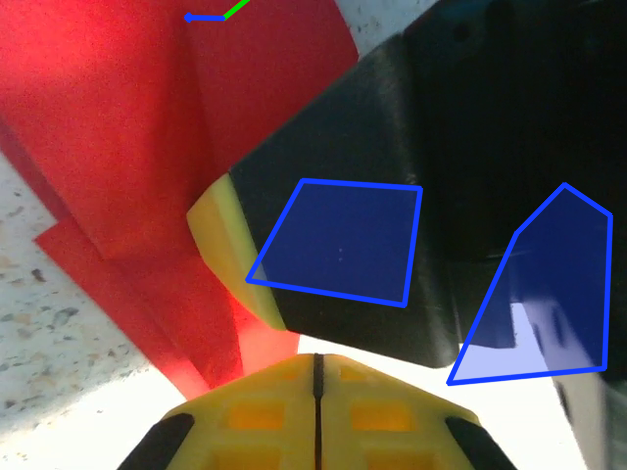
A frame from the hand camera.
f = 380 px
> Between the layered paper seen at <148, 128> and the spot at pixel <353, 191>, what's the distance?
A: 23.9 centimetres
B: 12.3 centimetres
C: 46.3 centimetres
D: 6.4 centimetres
D
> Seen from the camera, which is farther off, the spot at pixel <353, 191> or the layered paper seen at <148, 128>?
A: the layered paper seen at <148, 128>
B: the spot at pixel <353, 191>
A
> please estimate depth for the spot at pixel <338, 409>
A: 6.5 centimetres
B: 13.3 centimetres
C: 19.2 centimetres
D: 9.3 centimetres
A
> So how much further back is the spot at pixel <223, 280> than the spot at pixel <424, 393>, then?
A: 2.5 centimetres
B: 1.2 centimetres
A
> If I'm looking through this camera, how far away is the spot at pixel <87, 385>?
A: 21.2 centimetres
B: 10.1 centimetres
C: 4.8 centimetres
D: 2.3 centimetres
B
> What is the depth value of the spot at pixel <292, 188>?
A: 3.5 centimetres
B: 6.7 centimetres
B
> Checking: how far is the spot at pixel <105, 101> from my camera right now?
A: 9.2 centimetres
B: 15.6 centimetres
A
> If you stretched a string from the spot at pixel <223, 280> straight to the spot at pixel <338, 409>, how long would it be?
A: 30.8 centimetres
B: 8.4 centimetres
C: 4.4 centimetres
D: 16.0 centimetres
C
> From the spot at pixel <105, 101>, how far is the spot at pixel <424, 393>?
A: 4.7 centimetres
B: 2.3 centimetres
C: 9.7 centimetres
C
